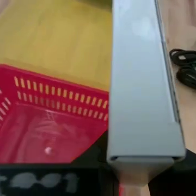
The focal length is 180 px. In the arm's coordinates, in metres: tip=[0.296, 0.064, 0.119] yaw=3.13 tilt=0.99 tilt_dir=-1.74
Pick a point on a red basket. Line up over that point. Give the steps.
Red basket: at (22, 125)
Going straight down, the gripper lands at: (132, 130)
Error right in the image ~ -0.102 m
Error up in the image ~ 0.052 m
Image right, in the arm's axes = (cos(yaw), sin(yaw)) = (cos(3.13), sin(3.13)) = (-1.000, 0.012)
Image up, in the arm's axes = (-sin(yaw), cos(yaw)) = (-0.012, -1.000)
Move = error right * image right + error up * image up = -0.102 * (-1.000, 0.012) + 0.052 * (-0.012, -1.000) = (0.101, -0.053) m
Goal = tip + move = (0.296, 0.064) + (0.101, -0.053) = (0.397, 0.011) m
Length of the move = sqrt(0.101**2 + (-0.053)**2) = 0.114 m
Lined up to begin with (within 0.02 m)? 0.114 >= 0.02, so no
